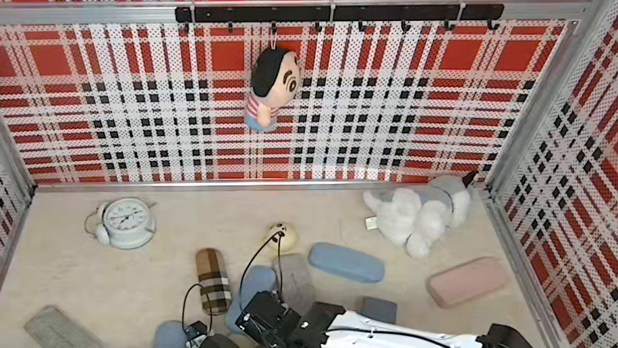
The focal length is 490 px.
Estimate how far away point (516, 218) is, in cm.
120.1
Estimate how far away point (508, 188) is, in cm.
123.1
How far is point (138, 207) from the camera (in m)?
1.137
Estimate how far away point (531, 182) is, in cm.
113.9
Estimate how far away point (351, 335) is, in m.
0.589
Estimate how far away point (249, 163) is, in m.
1.268
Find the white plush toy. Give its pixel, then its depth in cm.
(413, 222), 106.7 cm
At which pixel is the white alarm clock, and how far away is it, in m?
(127, 224), 1.107 m
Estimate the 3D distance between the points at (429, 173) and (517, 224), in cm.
23.8
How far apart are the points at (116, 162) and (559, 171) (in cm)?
100.5
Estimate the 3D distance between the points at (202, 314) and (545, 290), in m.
0.757
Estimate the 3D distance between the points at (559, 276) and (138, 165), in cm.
99.3
